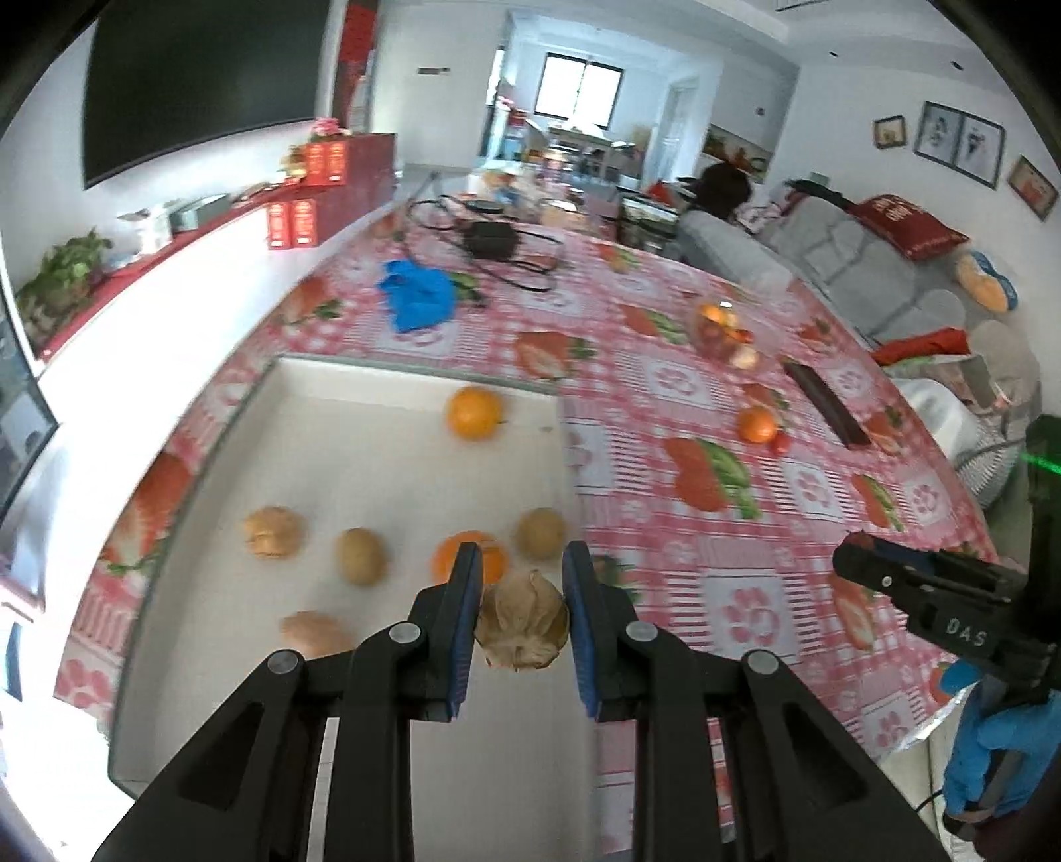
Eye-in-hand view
Which side edge of the image, left or right, would the white tray at (351, 444) reach if pushed sideways along the longest route out? right
Which half of the picture would contain the part of the white tray at (351, 444), left or right, after a flip that keeps the top and bottom edges where they are? right
